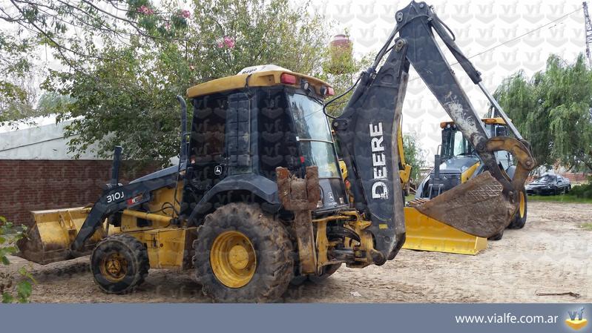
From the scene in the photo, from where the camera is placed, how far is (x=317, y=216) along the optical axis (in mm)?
5480

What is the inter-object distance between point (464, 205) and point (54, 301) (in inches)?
189

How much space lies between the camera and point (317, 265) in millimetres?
5265

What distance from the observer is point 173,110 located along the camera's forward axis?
11.8m

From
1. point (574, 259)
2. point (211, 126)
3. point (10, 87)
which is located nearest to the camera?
point (211, 126)

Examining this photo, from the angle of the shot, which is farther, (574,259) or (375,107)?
(574,259)

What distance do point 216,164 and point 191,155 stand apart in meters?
0.38

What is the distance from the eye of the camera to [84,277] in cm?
735

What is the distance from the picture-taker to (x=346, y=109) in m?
5.88

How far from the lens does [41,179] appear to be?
1332 centimetres

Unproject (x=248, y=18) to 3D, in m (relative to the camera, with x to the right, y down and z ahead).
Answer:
(-1.16, -3.65, 12.57)

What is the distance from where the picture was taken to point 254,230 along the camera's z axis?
5148 mm

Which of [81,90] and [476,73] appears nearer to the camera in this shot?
[476,73]

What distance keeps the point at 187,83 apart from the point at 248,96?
601 cm

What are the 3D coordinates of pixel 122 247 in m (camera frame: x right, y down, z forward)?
(-2.10, 0.98, 6.17)

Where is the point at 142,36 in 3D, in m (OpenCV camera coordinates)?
(-2.19, -1.86, 7.31)

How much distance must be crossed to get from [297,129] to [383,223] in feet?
4.59

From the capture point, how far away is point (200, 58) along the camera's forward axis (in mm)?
11658

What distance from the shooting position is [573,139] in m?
23.3

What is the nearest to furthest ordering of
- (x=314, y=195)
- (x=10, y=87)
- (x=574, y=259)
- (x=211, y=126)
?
(x=314, y=195)
(x=211, y=126)
(x=574, y=259)
(x=10, y=87)

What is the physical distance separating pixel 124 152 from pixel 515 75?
20.8 m

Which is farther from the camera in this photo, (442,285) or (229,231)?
(442,285)

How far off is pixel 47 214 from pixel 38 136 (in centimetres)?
786
